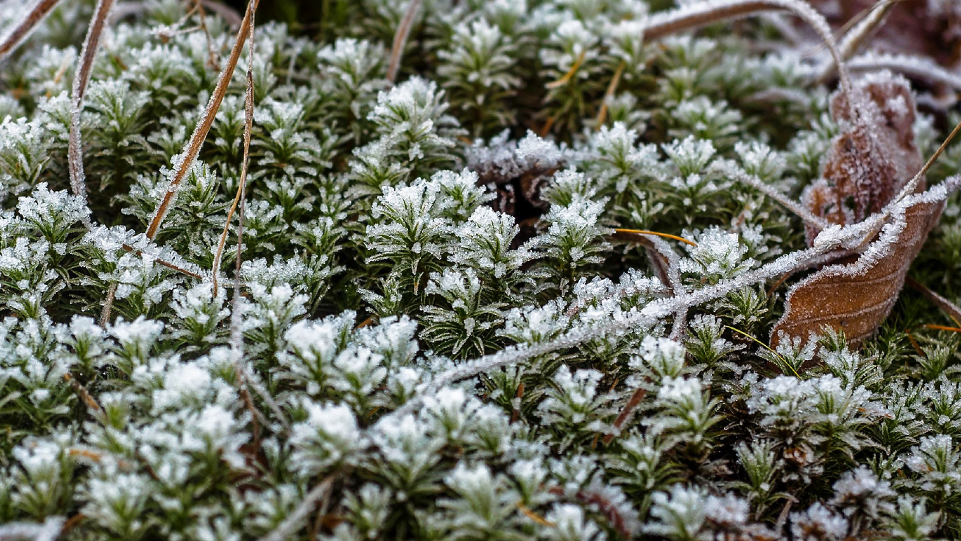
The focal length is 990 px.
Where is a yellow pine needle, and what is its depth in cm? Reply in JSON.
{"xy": [659, 235], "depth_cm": 16.8}
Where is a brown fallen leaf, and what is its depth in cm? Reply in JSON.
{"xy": [857, 200], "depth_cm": 17.3}
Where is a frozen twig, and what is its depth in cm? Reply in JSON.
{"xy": [98, 29], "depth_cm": 16.9}
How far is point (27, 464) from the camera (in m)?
0.13
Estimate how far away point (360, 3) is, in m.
0.21
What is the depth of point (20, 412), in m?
0.14
